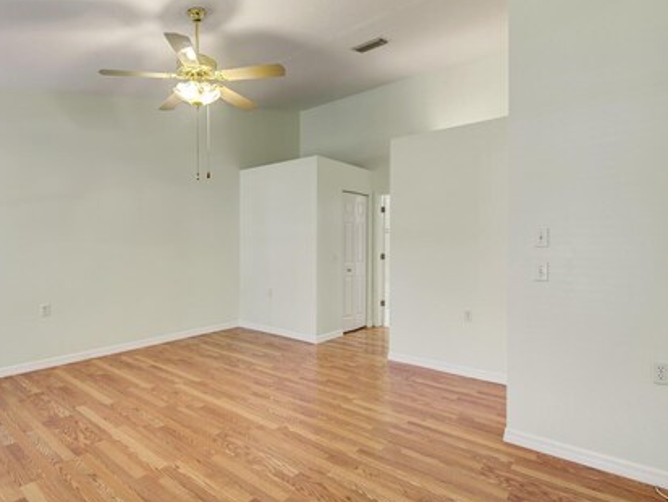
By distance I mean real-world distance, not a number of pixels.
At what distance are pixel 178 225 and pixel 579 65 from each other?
4.23m

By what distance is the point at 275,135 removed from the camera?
6165 millimetres

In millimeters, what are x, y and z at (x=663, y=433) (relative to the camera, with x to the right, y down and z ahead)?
(1657, 932, 2485)

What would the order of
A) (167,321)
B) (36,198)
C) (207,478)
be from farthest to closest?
1. (167,321)
2. (36,198)
3. (207,478)

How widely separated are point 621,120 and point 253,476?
9.27ft

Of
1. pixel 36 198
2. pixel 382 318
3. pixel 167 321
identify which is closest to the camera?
pixel 36 198

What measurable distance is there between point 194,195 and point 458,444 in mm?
4031

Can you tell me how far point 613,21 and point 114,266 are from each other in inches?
184

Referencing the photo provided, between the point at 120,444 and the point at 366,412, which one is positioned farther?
the point at 366,412

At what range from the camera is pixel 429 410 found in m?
3.30

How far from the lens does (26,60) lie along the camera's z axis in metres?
2.94

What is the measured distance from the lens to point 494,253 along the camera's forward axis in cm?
397

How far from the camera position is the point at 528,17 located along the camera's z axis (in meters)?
2.69

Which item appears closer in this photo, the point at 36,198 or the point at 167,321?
the point at 36,198

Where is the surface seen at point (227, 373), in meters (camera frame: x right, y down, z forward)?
(-1.08, 1.19, 3.88)

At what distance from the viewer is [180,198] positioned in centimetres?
496

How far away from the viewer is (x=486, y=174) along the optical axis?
396 centimetres

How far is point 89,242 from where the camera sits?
4.10 meters

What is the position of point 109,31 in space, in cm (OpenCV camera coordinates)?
(-173, -168, 277)

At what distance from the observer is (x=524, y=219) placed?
2782 mm

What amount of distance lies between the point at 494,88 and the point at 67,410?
509 cm

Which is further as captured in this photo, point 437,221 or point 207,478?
point 437,221

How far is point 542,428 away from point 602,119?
6.07 ft
